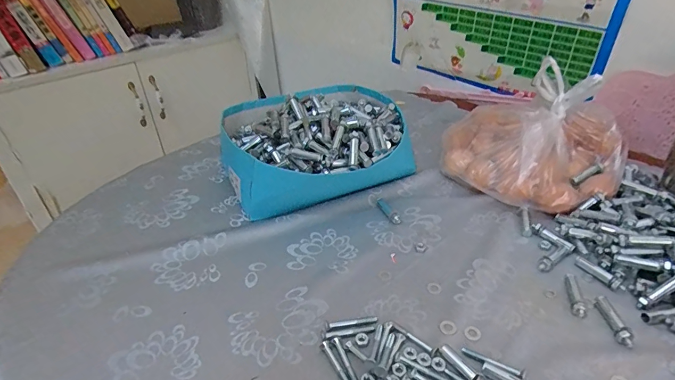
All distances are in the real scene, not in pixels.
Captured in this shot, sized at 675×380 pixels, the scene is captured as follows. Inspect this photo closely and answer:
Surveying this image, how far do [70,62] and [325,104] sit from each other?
83.9 cm

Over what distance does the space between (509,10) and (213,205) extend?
63.6cm

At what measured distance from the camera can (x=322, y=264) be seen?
0.487 m

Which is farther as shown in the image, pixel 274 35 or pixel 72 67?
pixel 274 35

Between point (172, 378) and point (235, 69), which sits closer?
point (172, 378)

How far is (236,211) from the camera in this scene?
0.579 metres

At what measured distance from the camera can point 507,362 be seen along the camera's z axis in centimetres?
37.1

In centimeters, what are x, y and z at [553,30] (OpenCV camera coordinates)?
(38.3, -28.3, 69.7)

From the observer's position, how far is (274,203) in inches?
21.41

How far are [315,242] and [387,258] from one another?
97 millimetres

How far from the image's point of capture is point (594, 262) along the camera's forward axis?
1.532ft

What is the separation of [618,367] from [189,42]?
127.2 centimetres

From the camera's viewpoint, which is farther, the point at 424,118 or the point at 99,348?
the point at 424,118

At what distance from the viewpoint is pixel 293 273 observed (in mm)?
473

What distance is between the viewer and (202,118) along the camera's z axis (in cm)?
141.8

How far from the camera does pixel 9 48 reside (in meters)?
0.936

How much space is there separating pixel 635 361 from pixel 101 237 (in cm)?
63.1

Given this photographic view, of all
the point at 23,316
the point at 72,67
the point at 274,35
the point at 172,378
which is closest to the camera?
the point at 172,378

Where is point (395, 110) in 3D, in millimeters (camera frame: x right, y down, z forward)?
(94, -128, 632)

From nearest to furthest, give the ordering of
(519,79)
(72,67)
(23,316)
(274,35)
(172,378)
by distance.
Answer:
(172,378)
(23,316)
(519,79)
(72,67)
(274,35)

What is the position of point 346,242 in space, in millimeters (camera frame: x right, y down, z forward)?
(12, 69, 516)

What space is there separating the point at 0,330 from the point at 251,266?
26.6 cm

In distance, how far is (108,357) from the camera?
1.273ft
